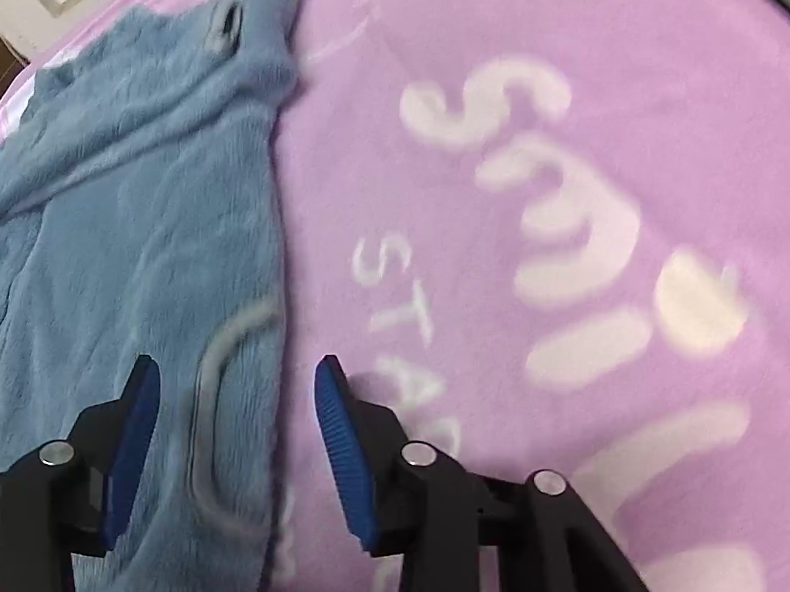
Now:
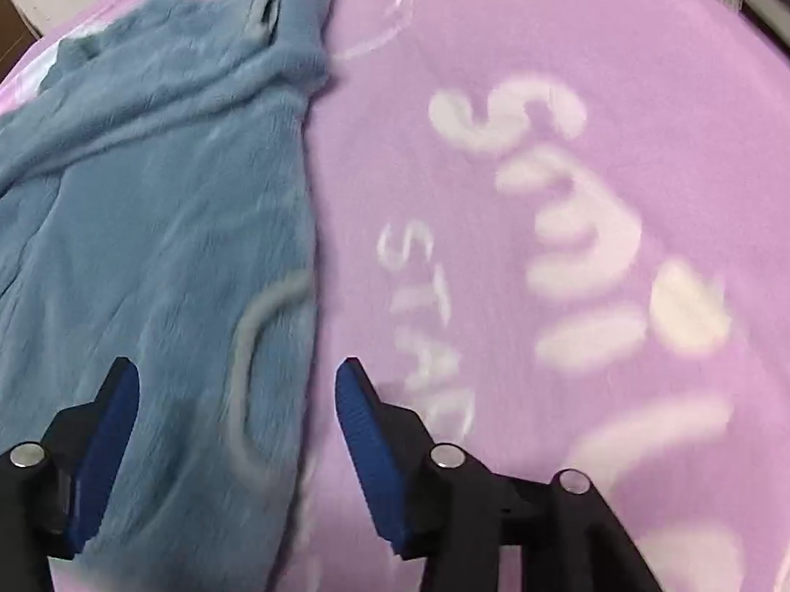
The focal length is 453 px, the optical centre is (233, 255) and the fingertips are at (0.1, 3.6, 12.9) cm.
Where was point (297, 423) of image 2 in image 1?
[268, 462]
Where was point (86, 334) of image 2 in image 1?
[68, 372]
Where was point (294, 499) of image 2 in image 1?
[272, 539]
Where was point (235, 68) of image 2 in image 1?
[197, 84]
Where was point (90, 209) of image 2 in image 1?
[69, 243]
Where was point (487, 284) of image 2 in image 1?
[471, 295]
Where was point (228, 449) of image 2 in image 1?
[200, 491]
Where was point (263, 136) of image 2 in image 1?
[227, 155]
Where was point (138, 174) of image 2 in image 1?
[112, 204]
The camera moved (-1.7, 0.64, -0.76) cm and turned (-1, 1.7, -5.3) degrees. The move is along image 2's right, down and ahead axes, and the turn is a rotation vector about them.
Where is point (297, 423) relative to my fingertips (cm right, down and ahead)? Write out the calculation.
In image 1: (268, 462)
Lens distortion: noticeable, but triangulation still works here
With the camera's turn undone = (268, 462) rotated by (1, -1.7, 5.3) degrees = (236, 454)
Disparity in x = 236 − 297 = -61 px
Pixels from centre = 236 − 233 = 3 px
Depth = (focal length × move right − pixels from centre × move ahead) ÷ disparity = (453 × (-1.7) − 3 × (-0.76)) ÷ (-61) = (-770.1 − (-2.28)) ÷ (-61) = -767.82 ÷ (-61) = 12.6 cm
Right of the camera ≈ 1.9 cm
Down from the camera ≈ 4.9 cm
Offset = (right, down, depth) − fingertips = (1.9, 4.9, 12.6) − (0.1, 3.6, 12.9) = (1.8, 1.3, -0.3) cm
Would closing now pinch that exact spot? maybe
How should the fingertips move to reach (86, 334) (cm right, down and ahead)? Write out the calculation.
In image 1: (68, 372)
Lens distortion: too large to triangulate
Depth by eye ≈ 18.6 cm
Right of the camera ≈ -6.4 cm
Down from the camera ≈ 3.4 cm
Offset = (right, down, depth) − fingertips = (-6.4, 3.4, 18.6) − (0.1, 3.6, 12.9) = (-6.5, -0.2, 5.7) cm
Would closing now pinch that exact spot? no
